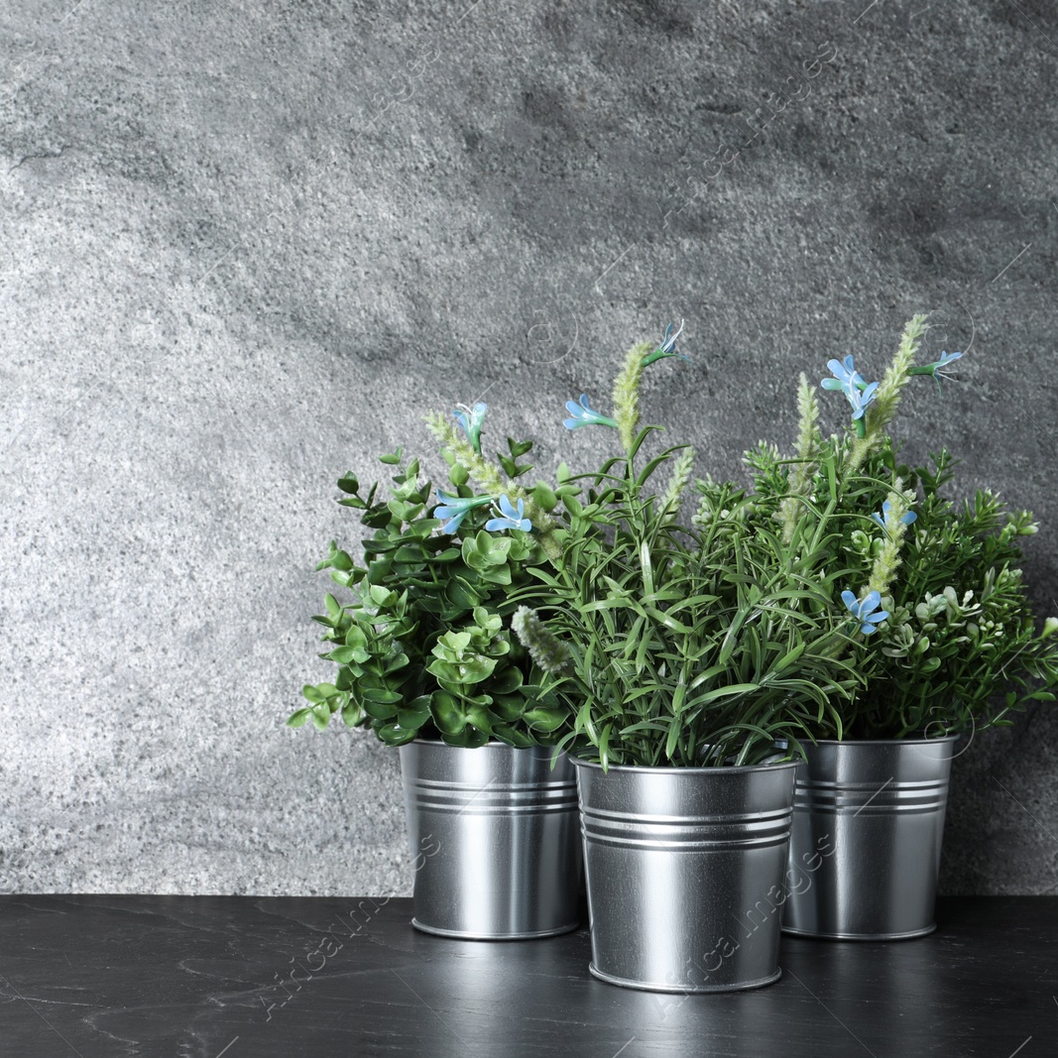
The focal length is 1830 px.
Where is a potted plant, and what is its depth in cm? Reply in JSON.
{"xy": [684, 700], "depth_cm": 82.7}
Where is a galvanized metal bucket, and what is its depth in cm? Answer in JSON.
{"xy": [686, 873], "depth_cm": 82.9}
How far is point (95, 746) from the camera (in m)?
1.067
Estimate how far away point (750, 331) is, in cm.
109.8
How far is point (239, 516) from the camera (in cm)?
107.8
